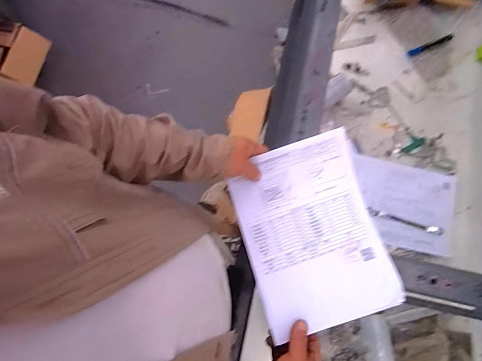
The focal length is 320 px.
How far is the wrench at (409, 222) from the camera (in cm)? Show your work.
Opposite edges: (367, 210), (443, 232)
Actual size across the view ≈ 20.0 cm
Size in the image = √((443 − 367)² + (232 − 210)²) = 79 px
Distance from the camera = focal length × actual size ÷ size in the image = 320 × 20.0 ÷ 79 = 81.0 cm
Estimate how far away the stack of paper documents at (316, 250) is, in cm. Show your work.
Opposite edges: (281, 146), (341, 324)
Actual size across the view ≈ 30.3 cm
Size in the image = √((341 − 281)² + (324 − 146)²) = 188 px
Distance from the camera = focal length × actual size ÷ size in the image = 320 × 30.3 ÷ 188 = 51.6 cm
